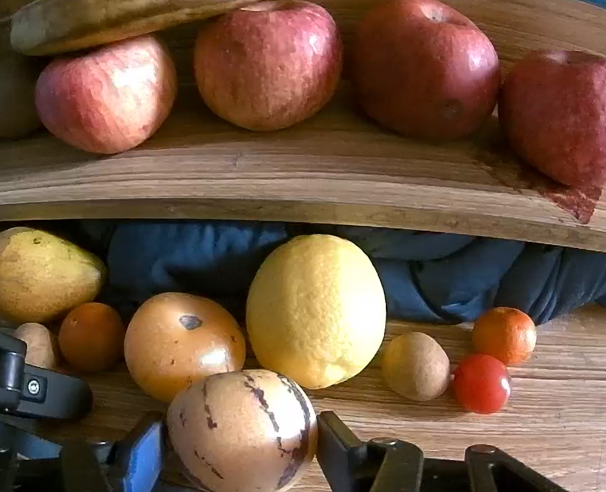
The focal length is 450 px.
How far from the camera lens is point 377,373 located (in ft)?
0.640

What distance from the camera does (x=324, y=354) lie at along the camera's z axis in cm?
16.1

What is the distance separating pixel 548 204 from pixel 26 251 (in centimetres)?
23.9

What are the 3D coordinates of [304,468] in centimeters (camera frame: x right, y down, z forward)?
(0.2, 6.5, 12.1)

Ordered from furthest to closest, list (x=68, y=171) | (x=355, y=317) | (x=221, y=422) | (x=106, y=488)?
(x=68, y=171) → (x=355, y=317) → (x=221, y=422) → (x=106, y=488)

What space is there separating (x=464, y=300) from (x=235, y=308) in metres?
0.109

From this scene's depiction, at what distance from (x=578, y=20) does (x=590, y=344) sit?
0.578ft

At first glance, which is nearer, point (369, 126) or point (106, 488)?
point (106, 488)

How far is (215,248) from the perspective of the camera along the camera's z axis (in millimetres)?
193

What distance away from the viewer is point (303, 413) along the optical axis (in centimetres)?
12.5

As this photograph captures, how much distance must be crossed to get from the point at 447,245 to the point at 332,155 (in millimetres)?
64

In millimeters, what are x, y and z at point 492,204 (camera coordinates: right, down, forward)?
(77, -19, 172)

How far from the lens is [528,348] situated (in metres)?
0.179

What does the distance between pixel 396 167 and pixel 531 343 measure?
97 millimetres

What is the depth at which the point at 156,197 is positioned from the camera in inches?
7.13

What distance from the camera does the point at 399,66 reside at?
0.176 meters

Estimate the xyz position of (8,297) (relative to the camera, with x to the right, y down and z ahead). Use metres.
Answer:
(-0.141, 0.021, 0.184)

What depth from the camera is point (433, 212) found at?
0.172m

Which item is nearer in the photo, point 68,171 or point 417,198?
point 417,198

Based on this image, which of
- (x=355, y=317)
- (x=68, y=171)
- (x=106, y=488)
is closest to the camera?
(x=106, y=488)

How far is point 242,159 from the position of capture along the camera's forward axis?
0.195 meters

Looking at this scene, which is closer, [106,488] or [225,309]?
[106,488]
